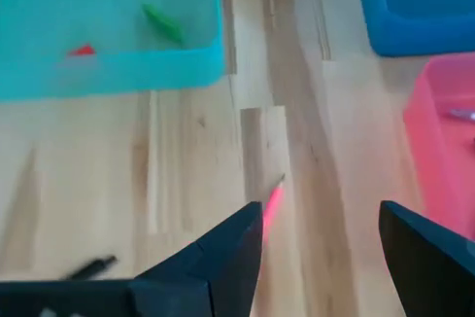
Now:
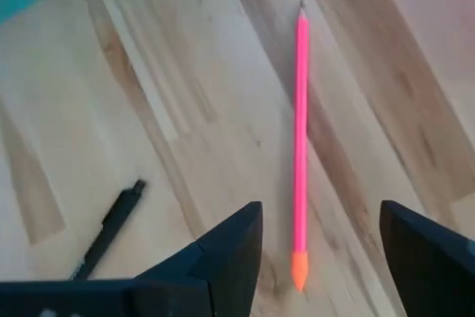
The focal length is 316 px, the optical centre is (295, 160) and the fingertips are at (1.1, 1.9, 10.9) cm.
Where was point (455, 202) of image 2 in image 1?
out of view
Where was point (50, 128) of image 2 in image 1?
[62, 187]
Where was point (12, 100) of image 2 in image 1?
[43, 154]
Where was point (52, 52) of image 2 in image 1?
[94, 132]
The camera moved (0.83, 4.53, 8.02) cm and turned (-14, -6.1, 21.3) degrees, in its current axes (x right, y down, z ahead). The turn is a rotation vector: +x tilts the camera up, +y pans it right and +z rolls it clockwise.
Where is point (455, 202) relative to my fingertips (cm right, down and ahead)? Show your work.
Match in image 1: out of view, so can't triangulate
Depth by eye ≈ 19.1 cm
Right of the camera = (x − centre x) × depth ÷ focal length = (455 − 295) × 19.1 ÷ 316 = 9.7 cm
Down from the camera = (y − centre y) × depth ÷ focal length = (202 − 160) × 19.1 ÷ 316 = 2.5 cm
From the fingertips = (right, down, depth) − fingertips = (9.7, 2.5, 19.1) − (1.1, 1.9, 10.9) = (8.6, 0.6, 8.2) cm
Would the fingertips close on that exact spot? no
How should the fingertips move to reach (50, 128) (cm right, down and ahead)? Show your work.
Match in image 1: (62, 187)
Lens distortion: small
Without the rotation = (62, 187) rotated by (14, 6.1, -21.3) degrees = (123, 182)
Parallax in x = 123 − 50 = 73 px
Pixels from centre = 123 − 295 = -172 px
Depth = (focal length × move right − pixels from centre × move ahead) ÷ parallax = (316 × 0.83 − (-172) × 8.02) ÷ 73 = (262.28 − (-1379.44)) ÷ 73 = 1641.72 ÷ 73 = 22.5 cm
Right of the camera ≈ -17.7 cm
Down from the camera ≈ -2.3 cm
From the fingertips = (right, down, depth) − fingertips = (-17.7, -2.3, 22.5) − (1.1, 1.9, 10.9) = (-18.8, -4.2, 11.6) cm
Would the fingertips close on that exact spot? no
